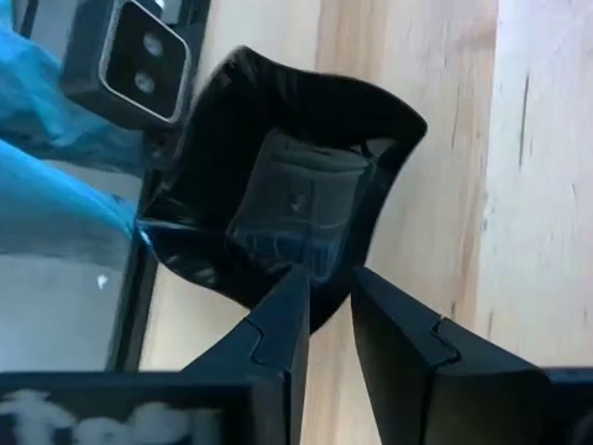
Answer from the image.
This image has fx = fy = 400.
Query: which one is more distant the black frame rail at (141,317) or pixel (220,362)
Tell me briefly.
Result: Looks like the black frame rail at (141,317).
Query: How far away from the viewer does the plate at (283,184) sit? Answer in a sentence.
Result: It's roughly 17.8 centimetres from the lens.
Query: So how far away from us is pixel (225,126) in this picture? Answer in a sentence.
Result: I'd estimate 17.2 centimetres.
Query: In three-dimensional space, how far apart are pixel (220,362) and the plate at (283,184)? Tell me briefly.
Result: Just about 12.4 centimetres.
Query: How far does the camera sit from pixel (577,308)? Answer in a sentence.
Result: That's 12.9 centimetres.
